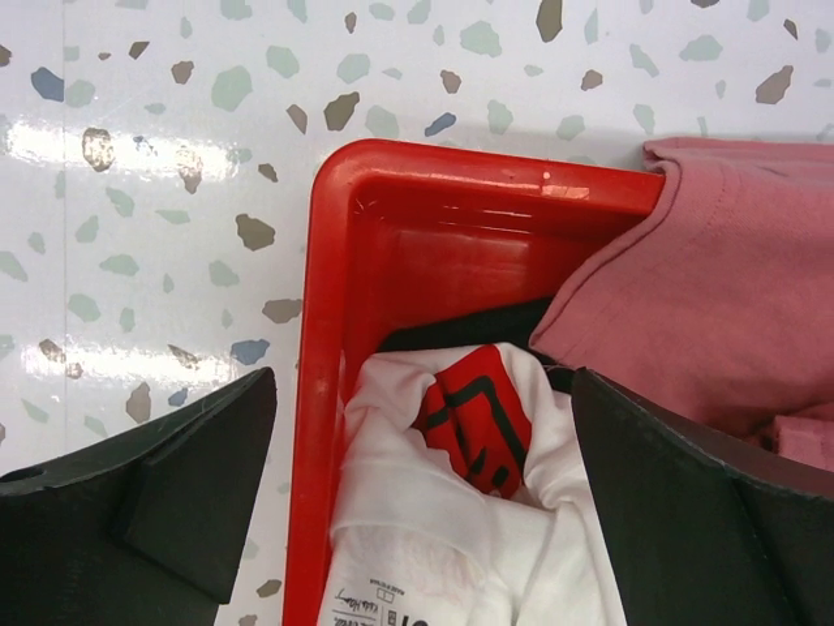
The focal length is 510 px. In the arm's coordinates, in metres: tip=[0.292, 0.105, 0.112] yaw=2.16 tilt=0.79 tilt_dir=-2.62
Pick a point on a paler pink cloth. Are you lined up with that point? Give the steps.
Paler pink cloth: pixel (705, 309)
Going straight down, the gripper lands at: (411, 341)
Gap right in the image ≈ 0.121 m
Gap up in the image ≈ 0.017 m
Image right, in the arm's axes = (cos(yaw), sin(yaw)) = (cos(2.16), sin(2.16)) = (-0.556, 0.831)
Image up, in the arm's axes = (-sin(yaw), cos(yaw)) = (-0.831, -0.556)
Move = gap right · image right + gap up · image up = 0.121 · (-0.556, 0.831) + 0.017 · (-0.831, -0.556) = (-0.081, 0.091) m
Target = tip + move = (0.292, 0.105) + (-0.081, 0.091) = (0.211, 0.196) m
Length of the move = √((-0.081)² + 0.091²) = 0.122 m
Lined up (within 0.02 m)? 0.122 ≥ 0.02, so no
